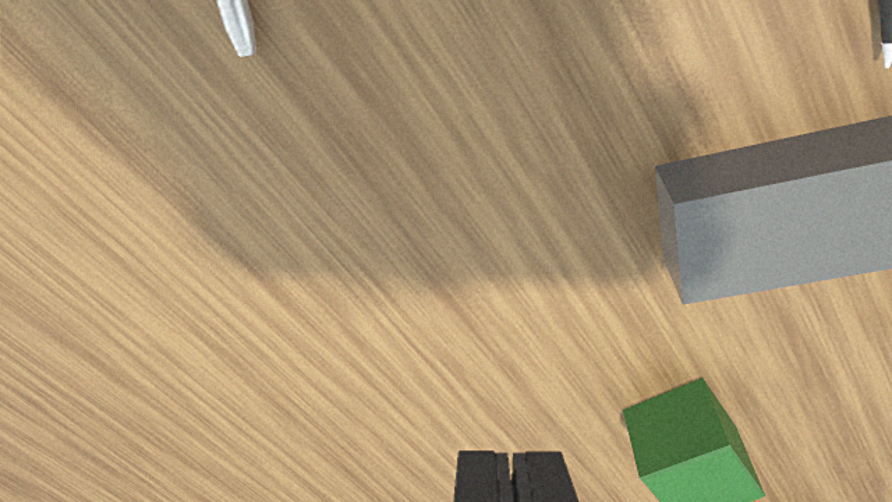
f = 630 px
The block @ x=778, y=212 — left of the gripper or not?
No.
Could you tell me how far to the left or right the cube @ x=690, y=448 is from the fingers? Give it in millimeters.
Best guess: 65 millimetres right.
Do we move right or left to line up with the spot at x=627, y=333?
Right, I think.
